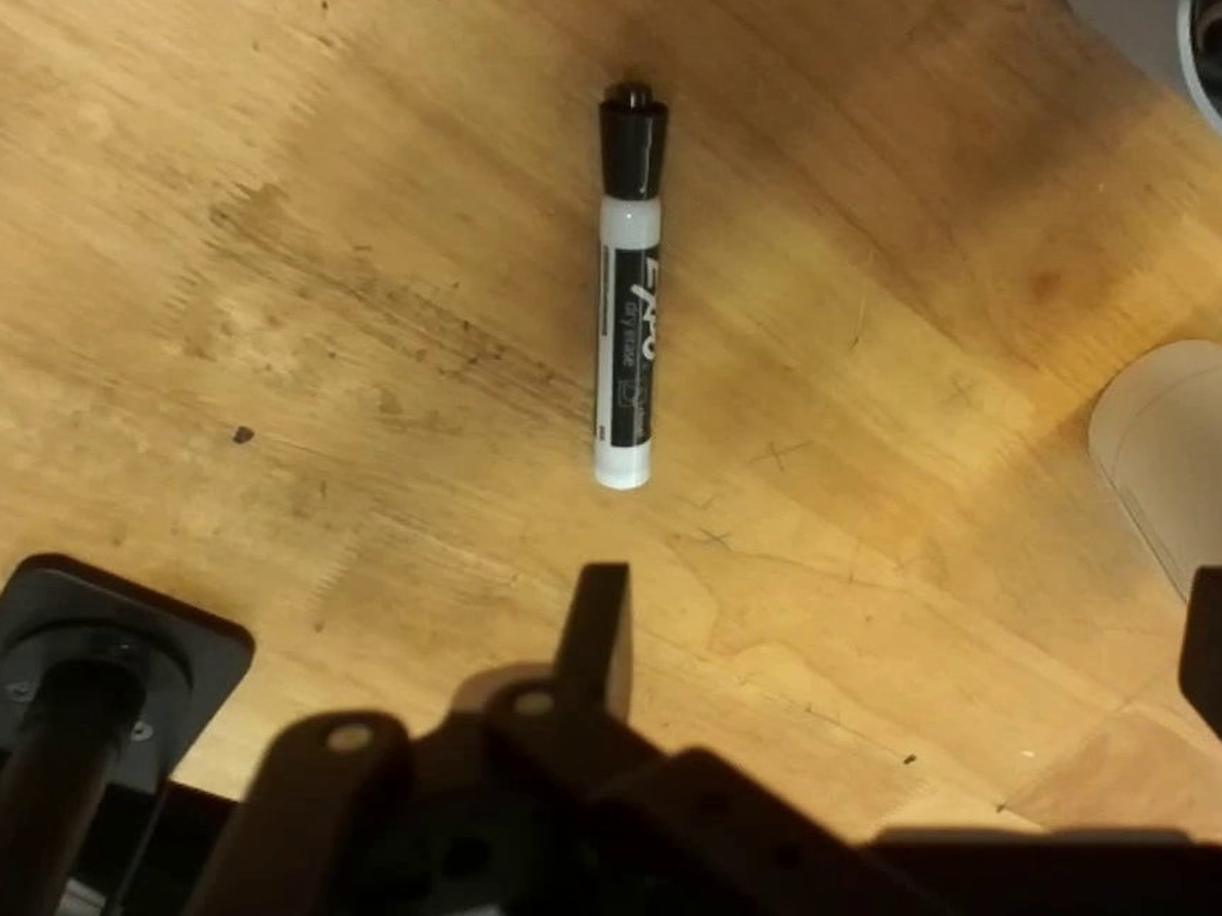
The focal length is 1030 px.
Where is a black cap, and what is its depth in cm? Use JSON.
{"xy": [634, 119], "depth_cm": 26.5}
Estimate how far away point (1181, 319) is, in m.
0.350
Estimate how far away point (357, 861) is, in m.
0.092
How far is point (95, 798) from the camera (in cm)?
31.4
